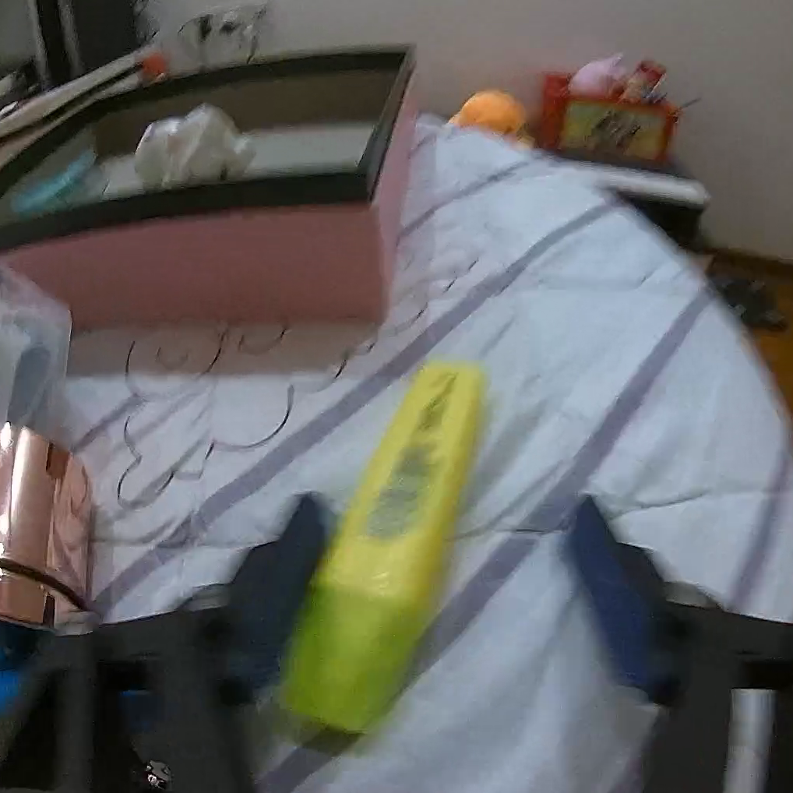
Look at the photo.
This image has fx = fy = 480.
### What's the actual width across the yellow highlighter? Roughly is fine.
26 millimeters

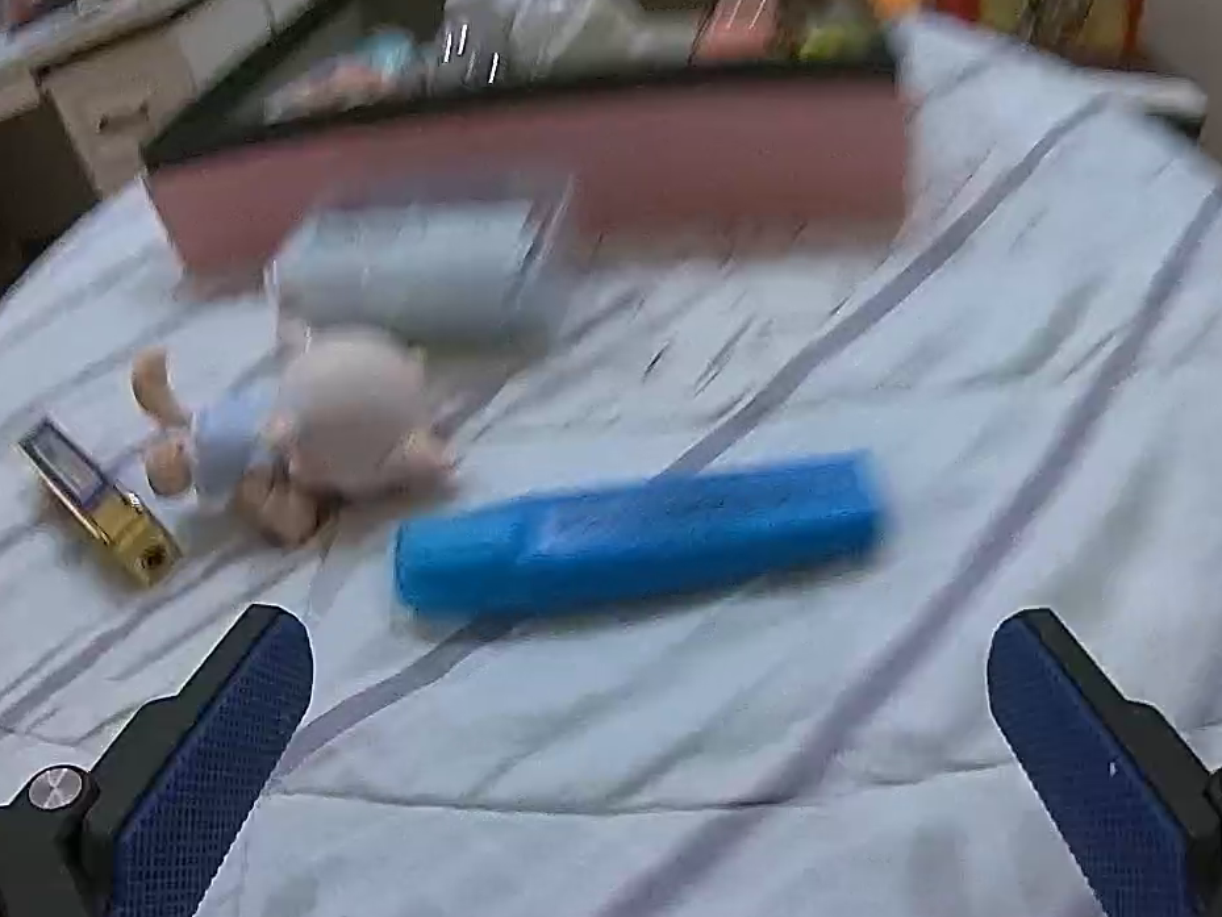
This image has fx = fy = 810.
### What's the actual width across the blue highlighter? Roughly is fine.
24 millimeters

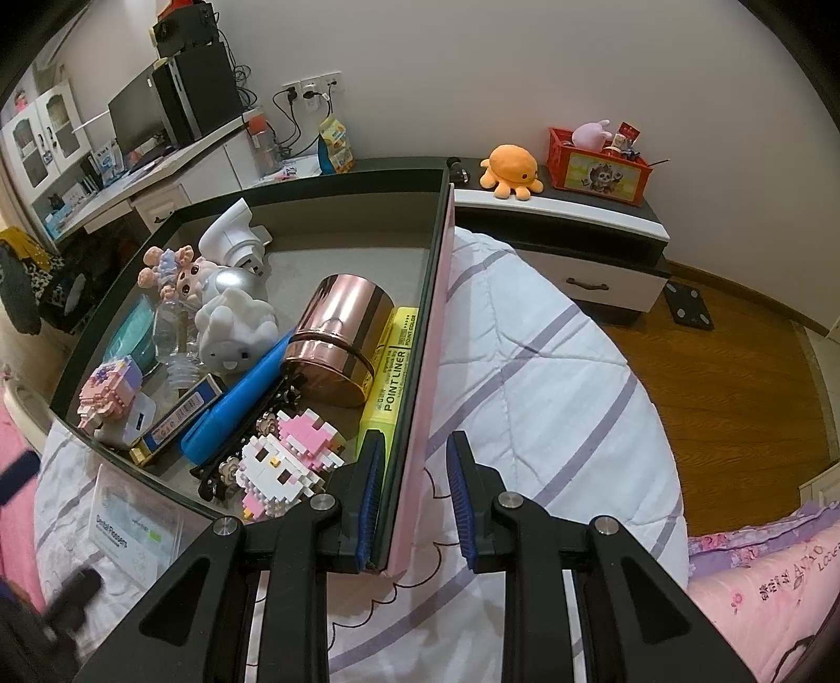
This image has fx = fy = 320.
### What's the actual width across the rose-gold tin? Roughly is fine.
42 millimeters

